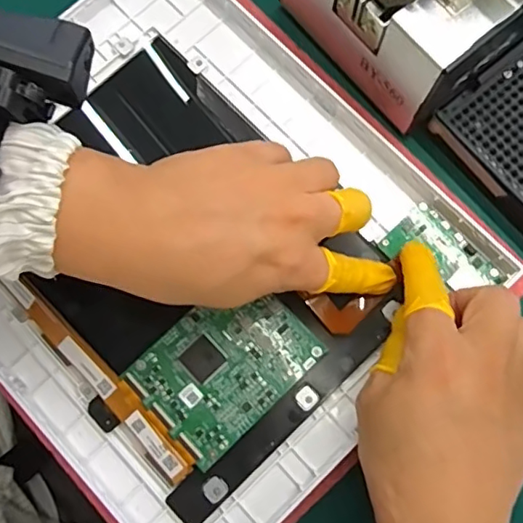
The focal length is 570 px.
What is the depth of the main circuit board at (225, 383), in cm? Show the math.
Opposite edges: (171, 437), (296, 315)
Physical size ≈ 9.9 cm
Apparent size = √((296 − 171)² + (437 − 315)²) = 175 px
Distance from the camera = focal length × physical size / apparent size = 570 × 9.9 / 175 = 32.2 cm
